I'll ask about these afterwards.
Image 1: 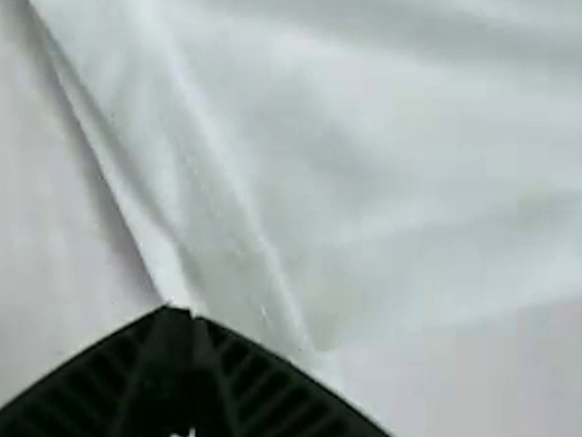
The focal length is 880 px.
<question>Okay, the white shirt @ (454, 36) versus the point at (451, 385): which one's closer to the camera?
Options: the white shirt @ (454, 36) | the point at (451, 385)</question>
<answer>the white shirt @ (454, 36)</answer>
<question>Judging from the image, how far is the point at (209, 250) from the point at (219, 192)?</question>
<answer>1.5cm</answer>
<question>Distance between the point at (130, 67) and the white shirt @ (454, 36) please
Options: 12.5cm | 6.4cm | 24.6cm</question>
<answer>6.4cm</answer>
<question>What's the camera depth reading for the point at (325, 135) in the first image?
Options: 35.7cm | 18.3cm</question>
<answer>18.3cm</answer>
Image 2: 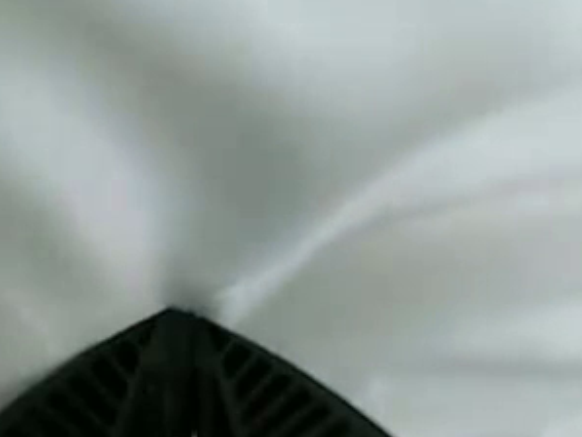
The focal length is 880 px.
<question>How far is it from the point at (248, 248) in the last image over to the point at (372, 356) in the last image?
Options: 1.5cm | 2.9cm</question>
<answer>2.9cm</answer>
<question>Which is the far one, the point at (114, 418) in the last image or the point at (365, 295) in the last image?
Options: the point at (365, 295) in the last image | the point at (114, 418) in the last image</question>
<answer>the point at (365, 295) in the last image</answer>
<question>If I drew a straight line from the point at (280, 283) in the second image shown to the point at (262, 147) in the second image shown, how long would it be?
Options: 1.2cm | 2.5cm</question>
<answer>2.5cm</answer>
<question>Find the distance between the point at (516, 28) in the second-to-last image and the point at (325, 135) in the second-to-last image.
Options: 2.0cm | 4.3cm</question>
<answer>4.3cm</answer>
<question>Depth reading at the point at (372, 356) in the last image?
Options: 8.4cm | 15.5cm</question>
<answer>15.5cm</answer>
